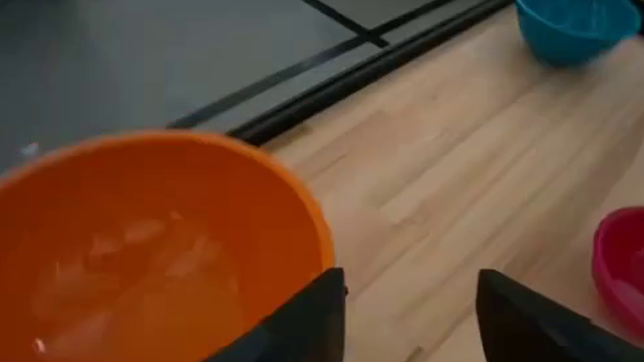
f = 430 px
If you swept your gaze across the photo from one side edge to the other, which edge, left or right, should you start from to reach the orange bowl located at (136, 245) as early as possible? left
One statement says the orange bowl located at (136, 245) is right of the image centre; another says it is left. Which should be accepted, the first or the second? the second
